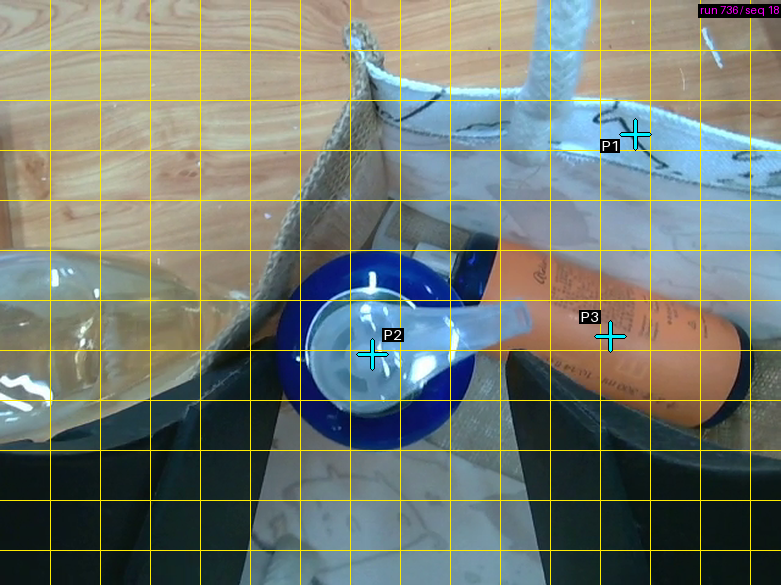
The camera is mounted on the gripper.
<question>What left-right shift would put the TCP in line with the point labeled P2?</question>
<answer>Estimate: 0.004 m to the left.</answer>
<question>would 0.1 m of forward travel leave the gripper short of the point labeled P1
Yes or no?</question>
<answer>no</answer>
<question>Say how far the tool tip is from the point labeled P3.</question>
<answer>I estimate 0.112 m.</answer>
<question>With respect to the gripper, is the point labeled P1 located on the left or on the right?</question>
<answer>Right, that's it.</answer>
